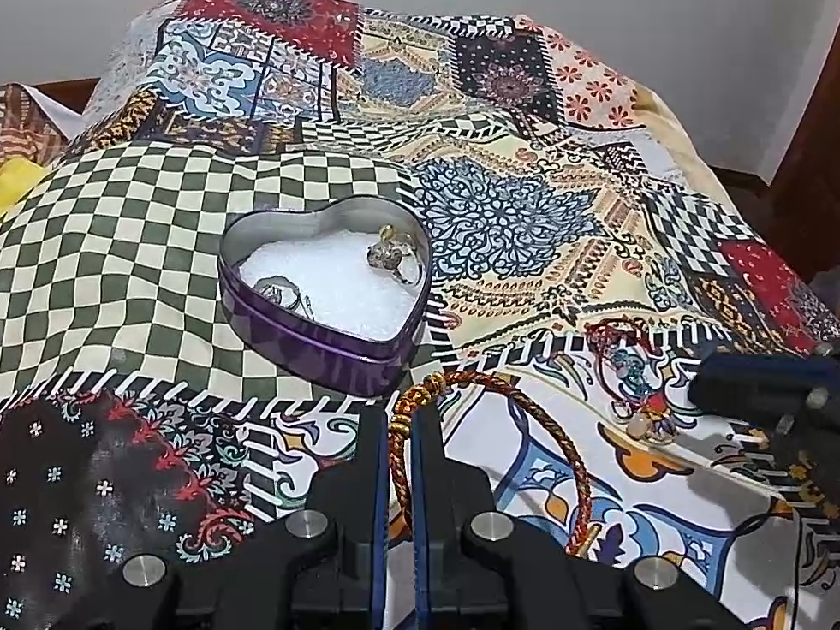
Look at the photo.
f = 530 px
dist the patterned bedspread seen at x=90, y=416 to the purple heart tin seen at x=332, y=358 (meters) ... 0.100
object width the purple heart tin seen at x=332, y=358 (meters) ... 0.090
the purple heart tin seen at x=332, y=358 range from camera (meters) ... 0.209
